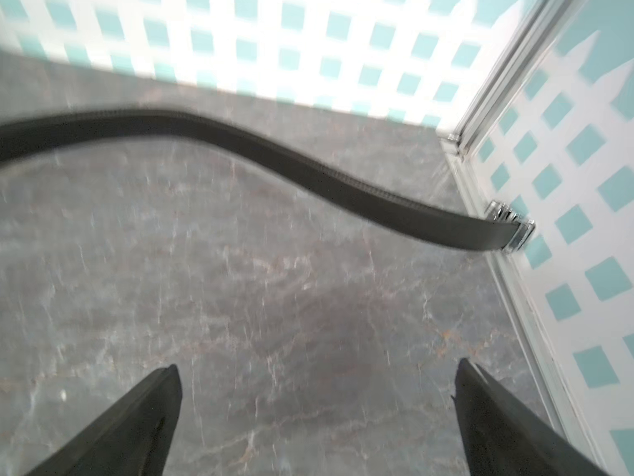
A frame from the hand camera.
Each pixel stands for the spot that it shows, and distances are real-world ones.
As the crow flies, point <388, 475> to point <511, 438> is 15.7 centimetres.
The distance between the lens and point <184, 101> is 41.2 centimetres.
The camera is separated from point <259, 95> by 44.5 centimetres.
